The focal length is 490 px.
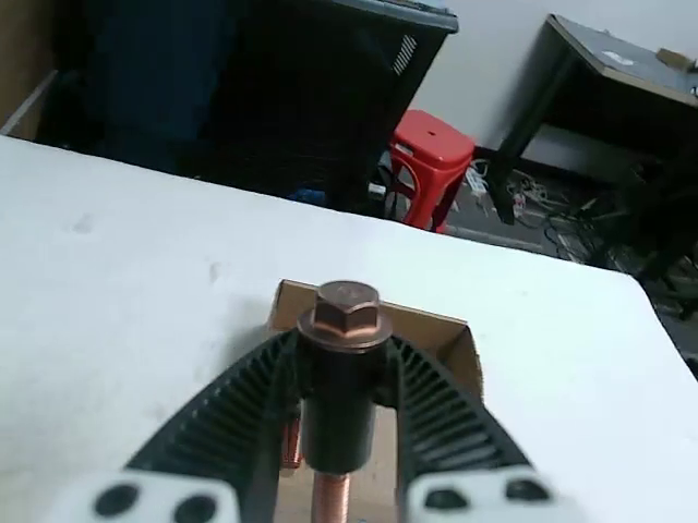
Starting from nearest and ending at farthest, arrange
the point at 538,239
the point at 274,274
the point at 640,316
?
the point at 274,274 < the point at 640,316 < the point at 538,239

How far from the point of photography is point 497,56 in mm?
1859

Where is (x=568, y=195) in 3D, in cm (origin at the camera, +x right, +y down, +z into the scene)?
(93.7, -30.2, 222.9)

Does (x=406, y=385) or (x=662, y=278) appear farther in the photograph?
(x=662, y=278)

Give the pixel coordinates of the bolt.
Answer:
(347, 308)

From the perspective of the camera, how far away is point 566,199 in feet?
7.21

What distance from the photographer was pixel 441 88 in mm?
1932

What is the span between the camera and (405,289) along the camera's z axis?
0.46 m

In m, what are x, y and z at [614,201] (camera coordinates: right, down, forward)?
(1.078, -0.261, 2.102)

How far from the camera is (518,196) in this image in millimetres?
2085

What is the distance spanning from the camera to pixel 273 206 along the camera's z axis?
1.615ft

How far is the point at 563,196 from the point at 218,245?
2070mm

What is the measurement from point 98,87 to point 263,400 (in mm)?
452

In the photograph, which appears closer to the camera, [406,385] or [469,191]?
[406,385]

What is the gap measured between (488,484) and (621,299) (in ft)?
1.79

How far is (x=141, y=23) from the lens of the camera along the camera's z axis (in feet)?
1.37

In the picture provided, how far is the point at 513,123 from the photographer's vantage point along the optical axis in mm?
2040

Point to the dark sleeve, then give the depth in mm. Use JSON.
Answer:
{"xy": [339, 418], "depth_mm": 120}

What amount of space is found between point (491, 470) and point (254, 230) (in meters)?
0.40
